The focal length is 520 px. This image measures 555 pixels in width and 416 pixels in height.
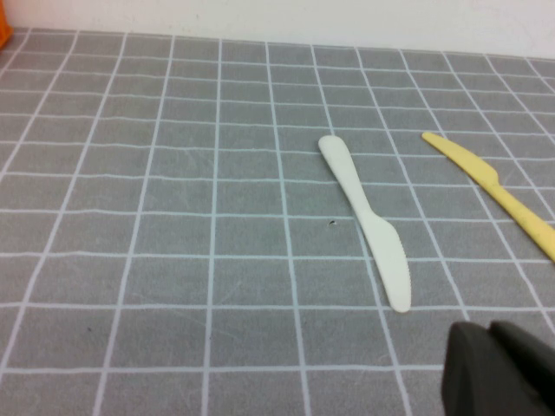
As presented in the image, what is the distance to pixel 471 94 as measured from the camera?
1.694 feet

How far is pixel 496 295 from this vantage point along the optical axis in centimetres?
32.7

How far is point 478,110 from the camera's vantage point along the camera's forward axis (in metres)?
0.49

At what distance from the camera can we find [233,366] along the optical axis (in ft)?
0.90

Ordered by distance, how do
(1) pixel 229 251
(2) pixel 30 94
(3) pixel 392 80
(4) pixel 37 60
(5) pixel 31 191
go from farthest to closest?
1. (3) pixel 392 80
2. (4) pixel 37 60
3. (2) pixel 30 94
4. (5) pixel 31 191
5. (1) pixel 229 251

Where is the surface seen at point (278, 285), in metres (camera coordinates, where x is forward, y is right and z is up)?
(0.316, 0.002, -0.040)

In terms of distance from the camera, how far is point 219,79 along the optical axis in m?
0.49

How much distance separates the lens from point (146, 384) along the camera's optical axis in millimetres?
261

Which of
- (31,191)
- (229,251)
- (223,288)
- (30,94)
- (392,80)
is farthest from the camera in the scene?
(392,80)

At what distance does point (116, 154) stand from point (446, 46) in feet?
1.26

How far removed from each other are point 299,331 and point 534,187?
23.8 cm

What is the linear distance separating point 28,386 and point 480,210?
31.1 cm

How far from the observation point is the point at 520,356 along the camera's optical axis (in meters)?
0.10

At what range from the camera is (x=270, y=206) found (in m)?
0.37

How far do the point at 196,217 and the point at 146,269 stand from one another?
0.05 m

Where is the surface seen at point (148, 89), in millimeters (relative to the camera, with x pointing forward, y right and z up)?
(467, -112, 115)

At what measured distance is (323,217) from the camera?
36.5 centimetres

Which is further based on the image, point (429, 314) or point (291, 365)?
point (429, 314)

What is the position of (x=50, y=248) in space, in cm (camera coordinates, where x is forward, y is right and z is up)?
(32.0, -13.6, -1.7)

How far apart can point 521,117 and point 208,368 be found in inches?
15.05

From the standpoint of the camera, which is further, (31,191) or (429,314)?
(31,191)

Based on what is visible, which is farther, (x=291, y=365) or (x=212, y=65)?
(x=212, y=65)

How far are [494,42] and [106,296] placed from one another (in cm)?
49.9
